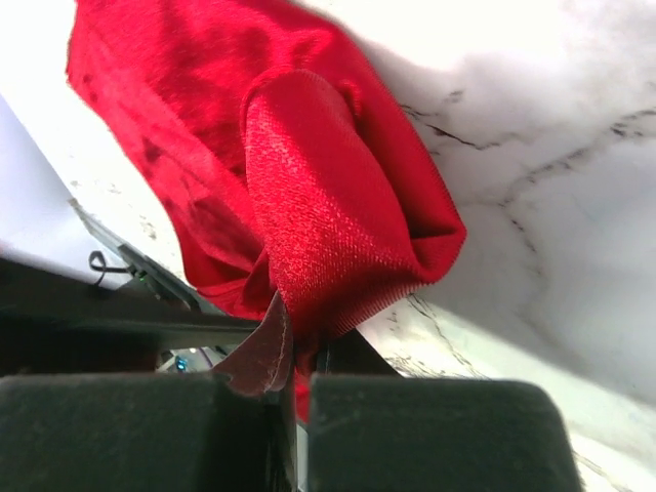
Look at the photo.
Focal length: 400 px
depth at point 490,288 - 5 in
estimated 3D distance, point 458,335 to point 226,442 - 4 in
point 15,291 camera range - 6 in
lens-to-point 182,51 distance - 6 in
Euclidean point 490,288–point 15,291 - 6 in
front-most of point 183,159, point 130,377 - Point 130,377
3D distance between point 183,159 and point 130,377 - 6 in
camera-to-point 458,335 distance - 6 in
